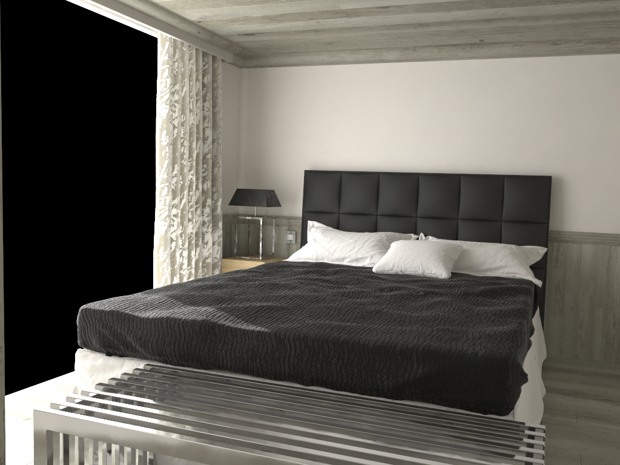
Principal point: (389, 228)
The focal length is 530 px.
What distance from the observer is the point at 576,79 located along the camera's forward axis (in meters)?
4.67

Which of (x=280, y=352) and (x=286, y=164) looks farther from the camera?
(x=286, y=164)

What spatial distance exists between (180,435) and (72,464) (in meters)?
0.67

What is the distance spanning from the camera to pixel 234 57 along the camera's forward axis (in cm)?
537

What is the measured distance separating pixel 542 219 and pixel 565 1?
5.95 feet

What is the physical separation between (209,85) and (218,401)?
3.57 metres

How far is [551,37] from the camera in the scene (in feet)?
14.7

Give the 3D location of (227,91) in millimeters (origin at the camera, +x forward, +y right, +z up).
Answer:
(5450, -1661, 1416)

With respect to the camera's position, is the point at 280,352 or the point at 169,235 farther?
the point at 169,235

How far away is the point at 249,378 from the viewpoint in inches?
96.7

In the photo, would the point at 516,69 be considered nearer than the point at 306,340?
No

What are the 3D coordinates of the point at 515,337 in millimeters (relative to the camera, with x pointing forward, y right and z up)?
(2375, 566, -489)

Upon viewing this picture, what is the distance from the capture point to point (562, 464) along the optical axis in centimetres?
283

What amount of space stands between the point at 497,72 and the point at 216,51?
8.55 ft

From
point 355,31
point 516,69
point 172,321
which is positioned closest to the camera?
point 172,321

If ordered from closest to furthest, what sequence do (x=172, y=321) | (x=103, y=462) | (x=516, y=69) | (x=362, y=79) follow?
1. (x=103, y=462)
2. (x=172, y=321)
3. (x=516, y=69)
4. (x=362, y=79)

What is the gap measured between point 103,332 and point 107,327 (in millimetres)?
37

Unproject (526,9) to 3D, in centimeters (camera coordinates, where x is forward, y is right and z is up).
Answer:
(386, 100, 159)

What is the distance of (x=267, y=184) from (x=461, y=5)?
2797 mm

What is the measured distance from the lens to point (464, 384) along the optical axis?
2.13m

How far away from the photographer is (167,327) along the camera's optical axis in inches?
100

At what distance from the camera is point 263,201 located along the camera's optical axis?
16.8ft

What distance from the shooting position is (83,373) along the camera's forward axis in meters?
2.71
